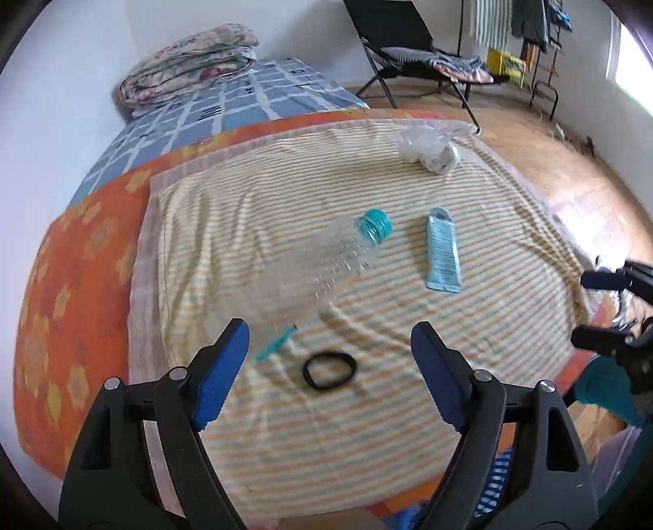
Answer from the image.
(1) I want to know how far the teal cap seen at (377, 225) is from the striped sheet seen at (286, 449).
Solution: 8.3 in
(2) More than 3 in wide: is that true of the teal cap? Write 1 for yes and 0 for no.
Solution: 0
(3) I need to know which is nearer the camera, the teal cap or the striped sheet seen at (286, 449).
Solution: the striped sheet
